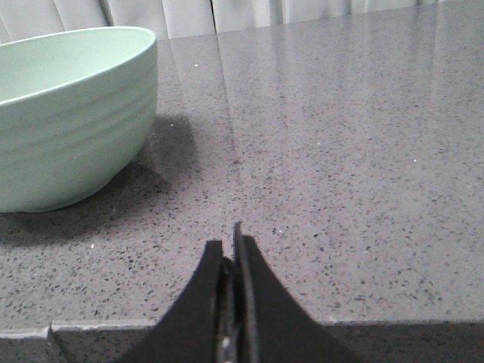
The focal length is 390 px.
Input: For alignment with the bowl seen at [63, 101], is a left correction of the hand required?
Output: Yes
Input: In the wrist-mounted camera's frame, is an up or a down shift needed to point at the bowl seen at [63, 101]?
Output: Up
Input: Tell me the distance from the viewpoint to the bowl seen at [63, 101]. Report lengths in centimetres.
Output: Approx. 21.0 cm
